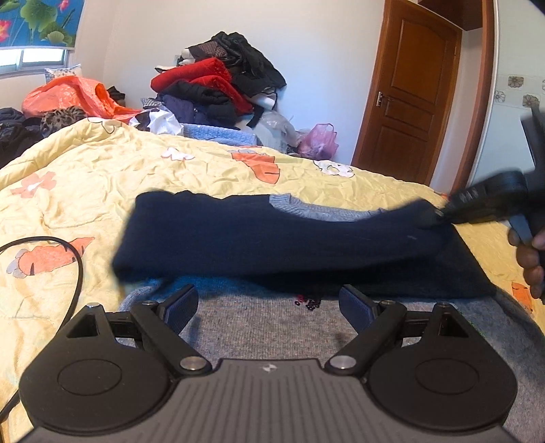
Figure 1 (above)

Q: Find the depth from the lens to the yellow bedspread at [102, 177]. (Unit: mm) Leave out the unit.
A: 307
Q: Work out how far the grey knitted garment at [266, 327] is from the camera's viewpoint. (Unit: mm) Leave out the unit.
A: 156
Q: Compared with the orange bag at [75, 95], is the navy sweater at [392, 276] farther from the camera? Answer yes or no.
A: no
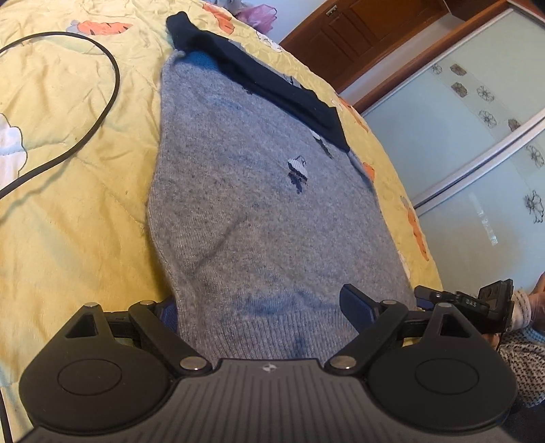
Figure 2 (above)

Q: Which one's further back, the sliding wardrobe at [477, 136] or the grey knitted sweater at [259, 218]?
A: sliding wardrobe
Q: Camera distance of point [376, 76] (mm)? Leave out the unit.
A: 2203
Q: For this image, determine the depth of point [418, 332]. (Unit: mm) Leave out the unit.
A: 83
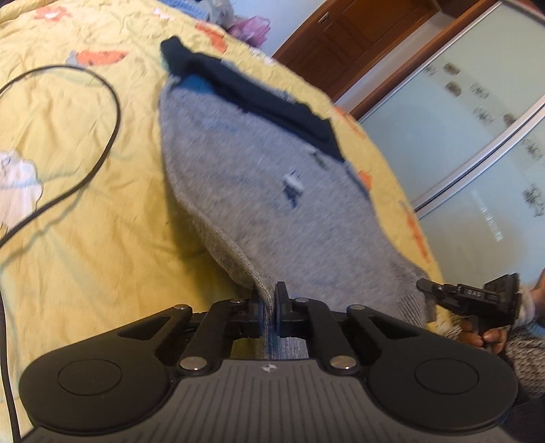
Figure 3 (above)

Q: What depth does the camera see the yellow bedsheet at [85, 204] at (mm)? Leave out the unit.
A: 143
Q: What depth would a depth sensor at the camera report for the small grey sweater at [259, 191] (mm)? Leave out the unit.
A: 273
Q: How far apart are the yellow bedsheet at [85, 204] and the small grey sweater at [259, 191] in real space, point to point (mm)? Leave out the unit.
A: 176
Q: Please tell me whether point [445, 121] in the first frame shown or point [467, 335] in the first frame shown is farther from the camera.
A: point [445, 121] in the first frame shown
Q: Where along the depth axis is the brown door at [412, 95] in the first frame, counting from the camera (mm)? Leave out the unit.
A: 1884
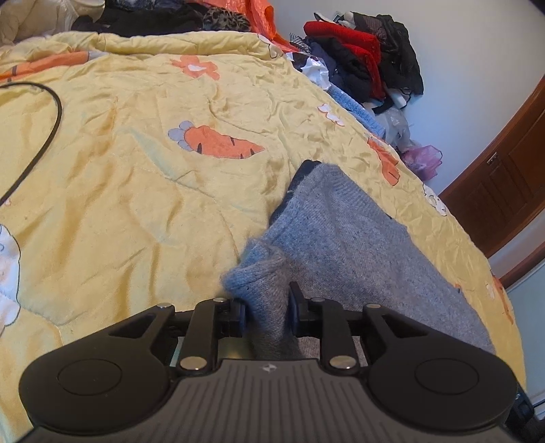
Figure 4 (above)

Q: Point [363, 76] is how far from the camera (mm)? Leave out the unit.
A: 1289
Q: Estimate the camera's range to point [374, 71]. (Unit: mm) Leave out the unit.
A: 1286
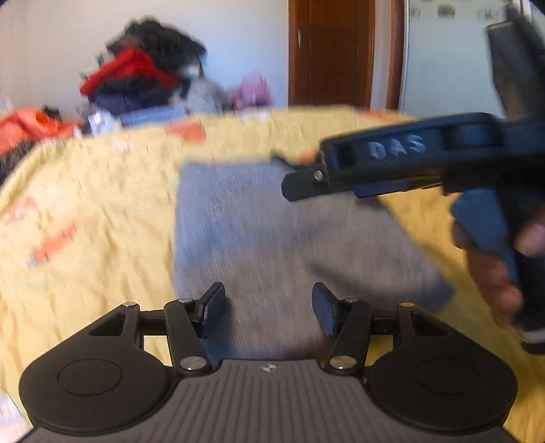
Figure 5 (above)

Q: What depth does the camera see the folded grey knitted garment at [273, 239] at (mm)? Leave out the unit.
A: 204
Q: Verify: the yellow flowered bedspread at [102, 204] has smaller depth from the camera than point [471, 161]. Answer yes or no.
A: no
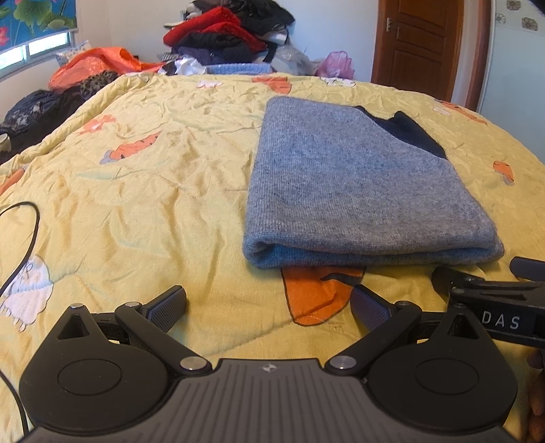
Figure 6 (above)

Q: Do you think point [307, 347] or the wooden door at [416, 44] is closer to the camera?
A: point [307, 347]
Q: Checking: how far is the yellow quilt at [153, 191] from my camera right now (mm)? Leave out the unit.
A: 221
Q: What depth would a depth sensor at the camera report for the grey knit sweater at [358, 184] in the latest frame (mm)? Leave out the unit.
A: 197
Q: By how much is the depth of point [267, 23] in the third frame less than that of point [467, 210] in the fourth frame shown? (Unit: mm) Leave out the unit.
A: 251
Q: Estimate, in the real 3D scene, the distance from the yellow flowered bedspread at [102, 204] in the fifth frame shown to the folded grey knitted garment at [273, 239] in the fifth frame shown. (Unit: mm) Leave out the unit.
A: 257
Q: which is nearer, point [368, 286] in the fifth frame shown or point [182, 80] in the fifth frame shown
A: point [368, 286] in the fifth frame shown
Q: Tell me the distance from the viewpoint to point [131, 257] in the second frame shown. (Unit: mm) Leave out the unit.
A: 129
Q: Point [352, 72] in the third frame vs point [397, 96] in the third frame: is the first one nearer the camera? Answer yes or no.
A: no
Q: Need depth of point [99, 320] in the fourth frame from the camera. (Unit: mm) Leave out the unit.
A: 101
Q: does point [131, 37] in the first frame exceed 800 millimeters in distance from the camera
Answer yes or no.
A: yes
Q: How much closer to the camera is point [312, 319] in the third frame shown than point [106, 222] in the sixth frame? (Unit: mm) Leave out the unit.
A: 103
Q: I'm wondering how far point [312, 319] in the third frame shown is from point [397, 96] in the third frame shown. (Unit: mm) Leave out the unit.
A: 1716
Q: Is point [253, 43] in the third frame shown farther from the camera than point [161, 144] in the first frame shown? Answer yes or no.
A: yes
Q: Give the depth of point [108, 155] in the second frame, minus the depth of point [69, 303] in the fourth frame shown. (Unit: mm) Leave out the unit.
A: 48
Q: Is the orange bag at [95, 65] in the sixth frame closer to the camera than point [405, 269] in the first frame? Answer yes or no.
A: no
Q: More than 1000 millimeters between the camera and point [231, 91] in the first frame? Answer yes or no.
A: yes
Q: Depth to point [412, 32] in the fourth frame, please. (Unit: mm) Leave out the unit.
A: 1422
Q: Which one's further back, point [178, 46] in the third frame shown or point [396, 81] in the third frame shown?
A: point [396, 81] in the third frame shown
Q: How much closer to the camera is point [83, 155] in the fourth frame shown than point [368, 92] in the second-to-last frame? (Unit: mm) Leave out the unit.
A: 2131
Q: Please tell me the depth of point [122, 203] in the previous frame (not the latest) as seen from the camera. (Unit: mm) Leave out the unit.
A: 302
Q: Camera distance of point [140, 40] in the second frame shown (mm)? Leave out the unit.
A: 219
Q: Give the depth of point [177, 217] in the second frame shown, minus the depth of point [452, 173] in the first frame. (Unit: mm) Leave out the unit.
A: -1790
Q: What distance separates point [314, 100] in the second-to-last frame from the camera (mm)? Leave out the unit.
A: 2245
